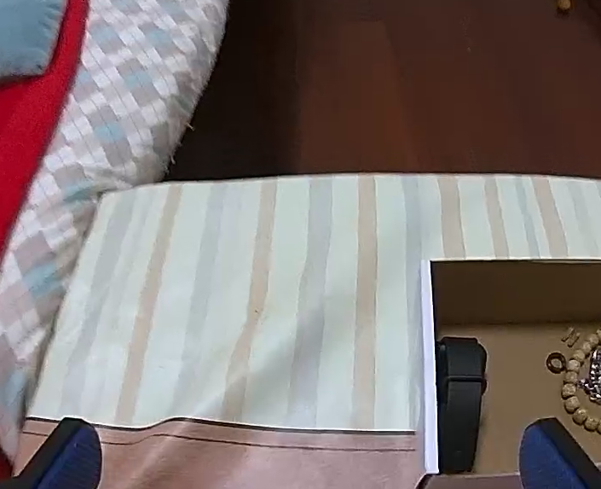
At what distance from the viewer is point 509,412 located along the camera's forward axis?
0.961ft

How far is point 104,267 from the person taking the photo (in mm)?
398

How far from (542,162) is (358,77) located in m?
0.507

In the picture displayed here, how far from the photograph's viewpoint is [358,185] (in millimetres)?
423

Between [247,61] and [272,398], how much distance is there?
4.004ft

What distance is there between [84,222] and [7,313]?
0.110 metres

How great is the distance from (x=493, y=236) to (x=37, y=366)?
35.6cm

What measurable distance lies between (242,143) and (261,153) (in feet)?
0.192

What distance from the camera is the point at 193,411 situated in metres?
0.305

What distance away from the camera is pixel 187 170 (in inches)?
44.24

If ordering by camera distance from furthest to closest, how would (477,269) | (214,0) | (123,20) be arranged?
(214,0)
(123,20)
(477,269)

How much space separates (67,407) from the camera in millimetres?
325

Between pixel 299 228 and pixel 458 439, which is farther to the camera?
pixel 299 228

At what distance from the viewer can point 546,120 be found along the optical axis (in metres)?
1.121

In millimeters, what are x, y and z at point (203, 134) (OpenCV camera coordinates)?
(-227, -258, 1194)

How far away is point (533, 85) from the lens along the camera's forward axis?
1205mm

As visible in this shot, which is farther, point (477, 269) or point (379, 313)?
point (379, 313)

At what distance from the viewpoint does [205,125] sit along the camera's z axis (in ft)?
3.978

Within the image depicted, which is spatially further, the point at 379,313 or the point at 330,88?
the point at 330,88

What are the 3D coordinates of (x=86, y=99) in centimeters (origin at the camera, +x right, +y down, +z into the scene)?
(-22.7, -15.6, 50.9)

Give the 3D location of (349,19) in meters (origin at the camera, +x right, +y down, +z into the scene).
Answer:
(0.144, -0.678, 1.468)

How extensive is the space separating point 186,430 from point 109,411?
64 millimetres

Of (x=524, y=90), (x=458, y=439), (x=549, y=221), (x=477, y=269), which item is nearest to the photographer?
(x=458, y=439)
